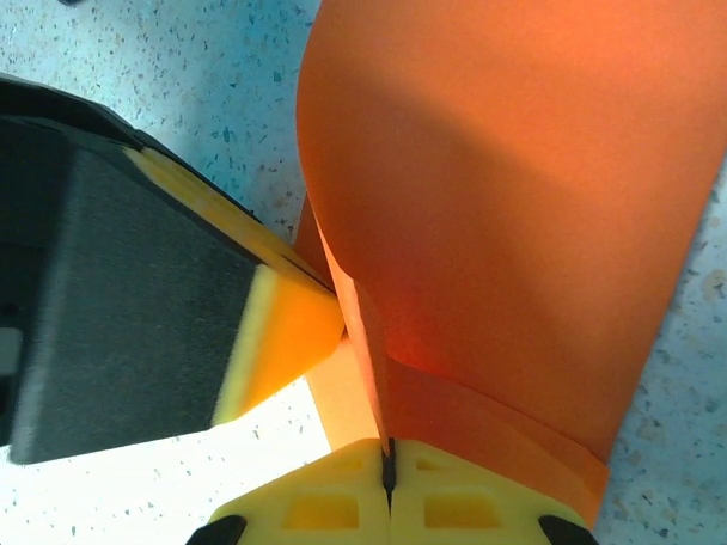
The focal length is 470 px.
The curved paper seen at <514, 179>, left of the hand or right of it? right
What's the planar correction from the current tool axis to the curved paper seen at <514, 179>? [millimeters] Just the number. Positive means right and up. (27, 49)
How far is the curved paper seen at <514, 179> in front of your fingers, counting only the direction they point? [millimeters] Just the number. 34
